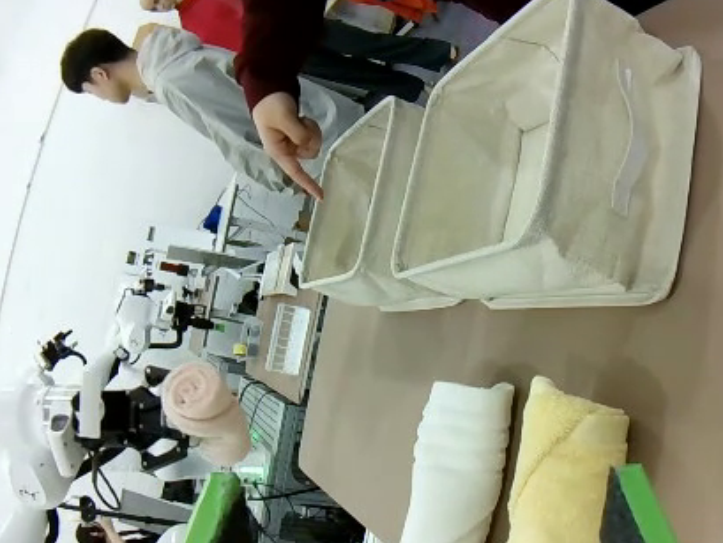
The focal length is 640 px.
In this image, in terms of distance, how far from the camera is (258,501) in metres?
2.018

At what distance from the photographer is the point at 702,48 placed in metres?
0.453

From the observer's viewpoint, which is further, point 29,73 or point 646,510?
point 29,73

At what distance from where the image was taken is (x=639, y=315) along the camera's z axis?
0.462m

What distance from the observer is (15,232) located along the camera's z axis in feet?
15.662

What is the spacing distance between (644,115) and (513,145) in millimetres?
246

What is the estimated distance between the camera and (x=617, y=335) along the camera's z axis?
478 mm

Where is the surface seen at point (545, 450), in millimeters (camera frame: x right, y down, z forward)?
(125, 123, 417)

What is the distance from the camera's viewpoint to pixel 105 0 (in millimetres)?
4906

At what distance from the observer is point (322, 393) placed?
3.820 ft

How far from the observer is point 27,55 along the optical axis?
4.734 meters

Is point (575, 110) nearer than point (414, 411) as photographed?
Yes

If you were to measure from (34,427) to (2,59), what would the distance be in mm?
5133

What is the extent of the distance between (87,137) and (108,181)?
42.1 cm

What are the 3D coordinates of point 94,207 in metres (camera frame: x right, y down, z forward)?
(-2.208, -0.544, 4.986)

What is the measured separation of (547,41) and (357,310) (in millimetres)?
641

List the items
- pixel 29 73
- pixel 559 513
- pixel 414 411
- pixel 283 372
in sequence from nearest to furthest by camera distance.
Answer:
pixel 559 513, pixel 414 411, pixel 283 372, pixel 29 73

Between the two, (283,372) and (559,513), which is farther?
(283,372)

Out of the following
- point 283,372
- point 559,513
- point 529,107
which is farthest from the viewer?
point 283,372

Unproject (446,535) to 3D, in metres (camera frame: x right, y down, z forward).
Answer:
(0.073, 0.236, 0.538)

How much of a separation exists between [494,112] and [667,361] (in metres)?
0.367

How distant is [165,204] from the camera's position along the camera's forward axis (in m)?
5.146

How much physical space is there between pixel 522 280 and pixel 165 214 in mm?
5000
